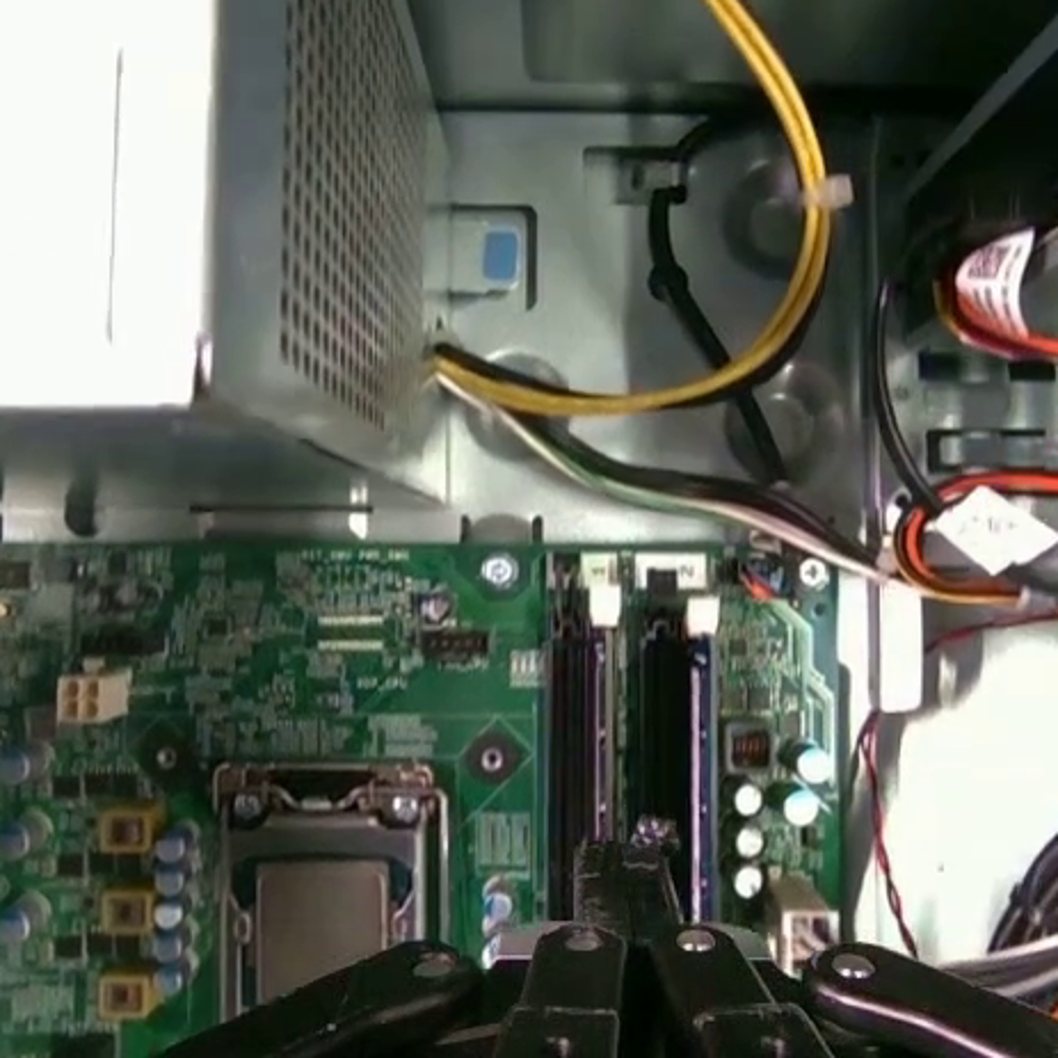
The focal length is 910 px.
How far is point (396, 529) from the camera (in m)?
0.216
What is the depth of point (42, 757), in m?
0.207
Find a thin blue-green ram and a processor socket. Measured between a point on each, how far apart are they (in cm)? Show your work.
Thin blue-green ram: at (702, 741), depth: about 18.7 cm
Processor socket: at (323, 892), depth: about 20.1 cm
Offset across the image: about 9.1 cm
Depth offset = 20.1 - 18.7 = 1.4 cm
Distance = sqrt(offset across the image^2 + depth offset^2) = sqrt(9.1^2 + 1.4^2) = 9.2 cm
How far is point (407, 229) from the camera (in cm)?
16.4
